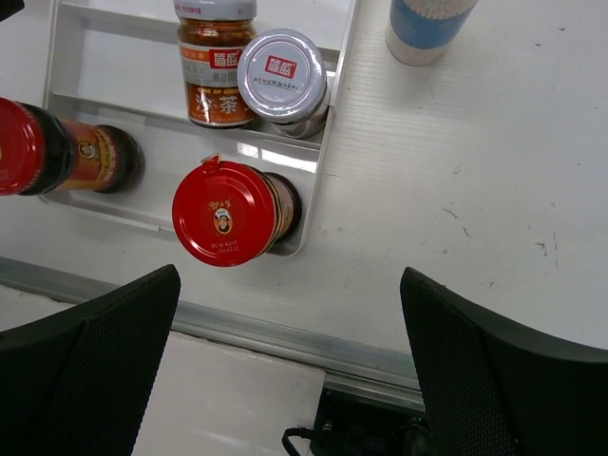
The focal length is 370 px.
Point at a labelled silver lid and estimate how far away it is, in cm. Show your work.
Pixel: (281, 80)
Opposite edges: (282, 28), (282, 123)
Apparent size = 123 - 28 = 95 px
Physical size ~ 6.2 cm
Distance = focal length * physical size / apparent size = 370 * 6.2 / 95 = 24.1 cm
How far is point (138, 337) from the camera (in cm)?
11.3
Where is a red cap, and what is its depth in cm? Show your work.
Pixel: (224, 216)
Opposite edges: (195, 170), (253, 258)
Apparent size = sqrt((253 - 195)**2 + (258 - 170)**2) = 105 px
Physical size ~ 6.3 cm
Distance = focal length * physical size / apparent size = 370 * 6.3 / 105 = 22.2 cm
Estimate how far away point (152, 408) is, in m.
0.397
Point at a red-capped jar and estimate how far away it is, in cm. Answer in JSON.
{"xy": [49, 154], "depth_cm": 25.6}
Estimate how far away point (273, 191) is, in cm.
23.8
